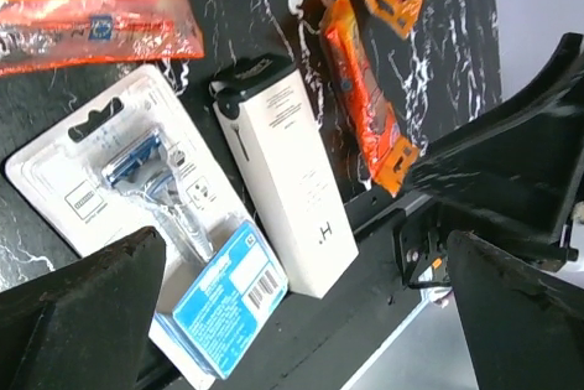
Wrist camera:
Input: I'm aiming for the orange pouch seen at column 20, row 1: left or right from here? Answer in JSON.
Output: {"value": "left"}
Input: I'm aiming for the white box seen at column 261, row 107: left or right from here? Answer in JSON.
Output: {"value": "left"}
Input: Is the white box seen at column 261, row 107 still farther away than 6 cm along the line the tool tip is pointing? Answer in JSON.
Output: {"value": true}
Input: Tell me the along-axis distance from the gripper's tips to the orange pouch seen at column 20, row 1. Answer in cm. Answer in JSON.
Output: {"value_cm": 11.0}
